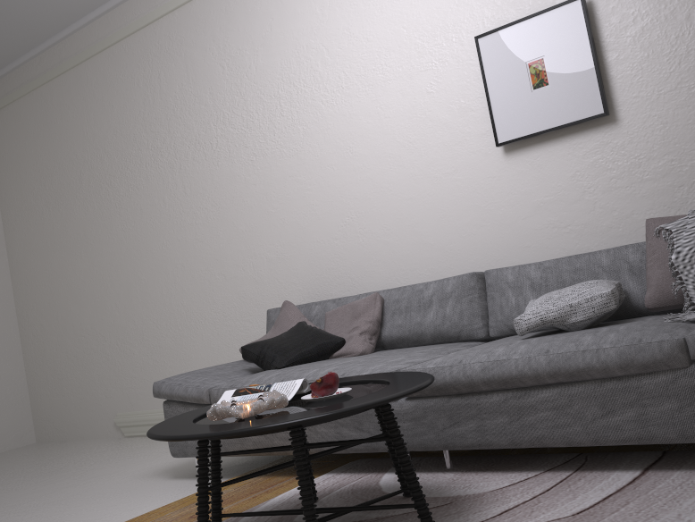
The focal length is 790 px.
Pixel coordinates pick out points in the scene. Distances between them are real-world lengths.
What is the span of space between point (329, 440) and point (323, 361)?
22.1 inches

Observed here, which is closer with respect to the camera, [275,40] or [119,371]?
[275,40]

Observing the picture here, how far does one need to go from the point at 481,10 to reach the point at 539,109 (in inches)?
25.3

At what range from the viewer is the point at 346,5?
455 cm

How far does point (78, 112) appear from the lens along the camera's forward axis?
6.20 m

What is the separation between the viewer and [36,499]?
422cm

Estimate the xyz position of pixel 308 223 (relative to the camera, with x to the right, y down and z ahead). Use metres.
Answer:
(-0.24, -0.23, 4.84)

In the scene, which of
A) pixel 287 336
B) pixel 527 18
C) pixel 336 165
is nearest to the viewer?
pixel 527 18

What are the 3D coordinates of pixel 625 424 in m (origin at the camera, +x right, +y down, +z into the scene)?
(0.90, 0.53, 2.59)

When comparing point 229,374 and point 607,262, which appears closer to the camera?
point 607,262

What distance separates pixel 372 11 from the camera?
444 centimetres

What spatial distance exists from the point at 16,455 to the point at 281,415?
15.5 ft

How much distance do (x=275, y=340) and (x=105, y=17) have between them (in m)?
3.26

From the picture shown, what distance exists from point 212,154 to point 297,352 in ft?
6.46

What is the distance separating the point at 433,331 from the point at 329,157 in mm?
1374

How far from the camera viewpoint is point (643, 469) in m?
2.61

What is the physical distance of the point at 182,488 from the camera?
3.79m

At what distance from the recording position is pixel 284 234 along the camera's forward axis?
16.3 ft

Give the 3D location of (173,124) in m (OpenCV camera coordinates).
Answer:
(-1.22, -0.96, 5.52)

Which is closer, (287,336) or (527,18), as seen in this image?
(527,18)

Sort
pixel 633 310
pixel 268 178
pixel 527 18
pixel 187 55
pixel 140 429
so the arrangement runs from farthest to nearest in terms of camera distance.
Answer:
pixel 140 429
pixel 187 55
pixel 268 178
pixel 527 18
pixel 633 310

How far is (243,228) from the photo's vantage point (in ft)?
17.0

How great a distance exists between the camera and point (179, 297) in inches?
222
